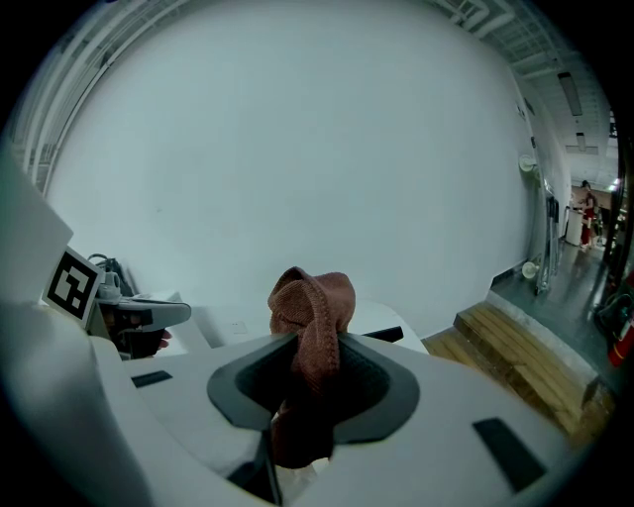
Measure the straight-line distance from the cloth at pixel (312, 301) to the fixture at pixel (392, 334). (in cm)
44.8 cm
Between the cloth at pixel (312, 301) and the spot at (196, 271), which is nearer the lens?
the cloth at pixel (312, 301)
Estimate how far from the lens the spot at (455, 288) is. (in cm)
66.3 cm
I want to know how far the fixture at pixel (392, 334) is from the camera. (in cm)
41.0 cm
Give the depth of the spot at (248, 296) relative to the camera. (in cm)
58.1 cm
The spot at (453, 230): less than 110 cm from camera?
yes
